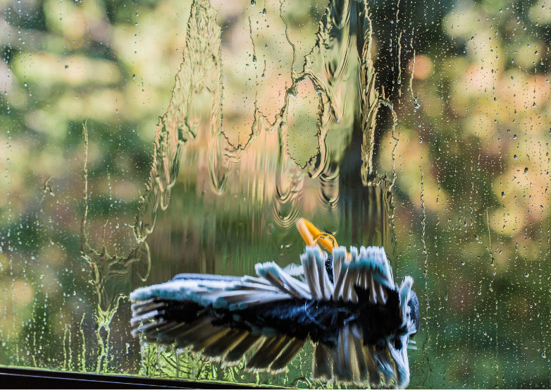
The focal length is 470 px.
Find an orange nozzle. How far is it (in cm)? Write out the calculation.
Location: (314, 235)
Edges: (296, 223), (332, 247)
Span in the image = √((332 − 296)² + (247 − 223)²) = 43 px
Physical span ≈ 4.0 cm
Depth = focal length × physical span ÷ span in the image = 470 × 4.0 ÷ 43 = 43.7 cm
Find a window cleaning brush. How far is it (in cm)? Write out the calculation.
Location: (293, 313)
Edges: (132, 309), (418, 317)
Span in the image = √((418 − 132)² + (317 − 309)²) = 286 px
Physical span ≈ 25.7 cm
Depth = focal length × physical span ÷ span in the image = 470 × 25.7 ÷ 286 = 42.2 cm
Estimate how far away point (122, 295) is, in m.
0.439
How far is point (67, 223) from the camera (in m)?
0.446
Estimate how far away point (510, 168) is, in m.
0.422
